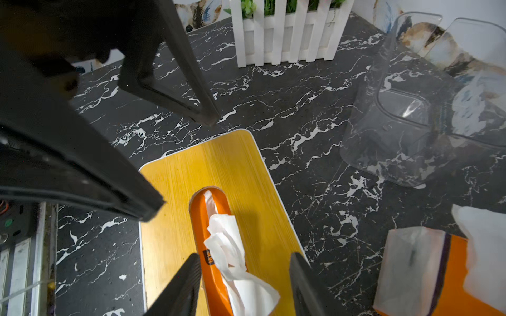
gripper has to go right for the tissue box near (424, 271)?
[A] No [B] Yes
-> [B]
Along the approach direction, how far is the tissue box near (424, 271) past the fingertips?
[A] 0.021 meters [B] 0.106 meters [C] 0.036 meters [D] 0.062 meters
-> [C]
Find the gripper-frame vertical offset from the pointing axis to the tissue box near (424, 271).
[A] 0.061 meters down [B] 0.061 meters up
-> [A]
